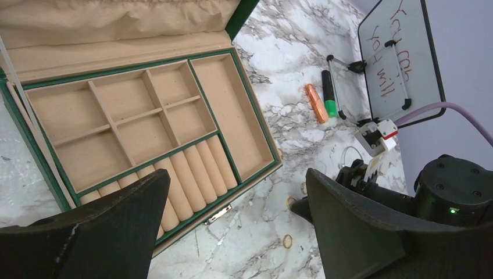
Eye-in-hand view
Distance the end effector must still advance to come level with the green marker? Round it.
33 cm
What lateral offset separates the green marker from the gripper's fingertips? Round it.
right: 18 cm
